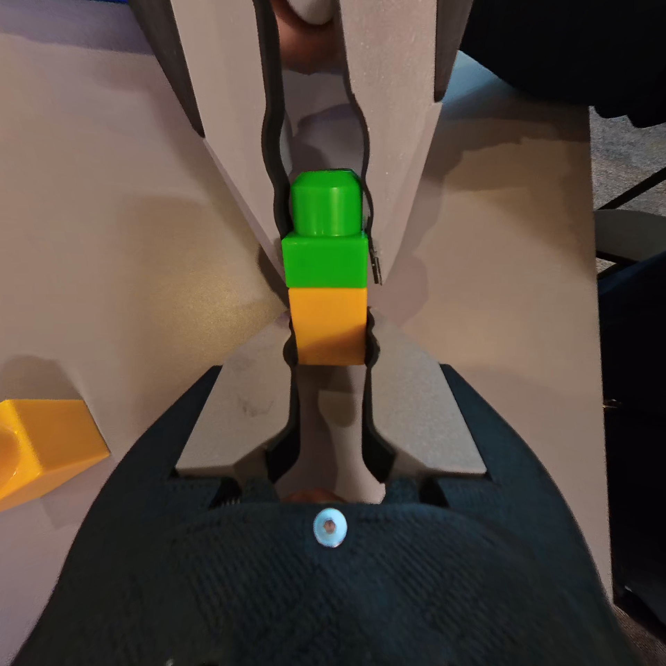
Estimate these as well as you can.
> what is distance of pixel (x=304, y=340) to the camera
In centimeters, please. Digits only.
12.1
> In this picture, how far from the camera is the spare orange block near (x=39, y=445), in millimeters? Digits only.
104
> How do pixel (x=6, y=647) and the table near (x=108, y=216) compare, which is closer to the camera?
pixel (x=6, y=647)
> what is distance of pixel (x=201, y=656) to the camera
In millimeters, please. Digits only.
37
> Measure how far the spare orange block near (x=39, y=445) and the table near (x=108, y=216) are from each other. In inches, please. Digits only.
5.0
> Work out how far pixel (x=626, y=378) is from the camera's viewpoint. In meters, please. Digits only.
0.241
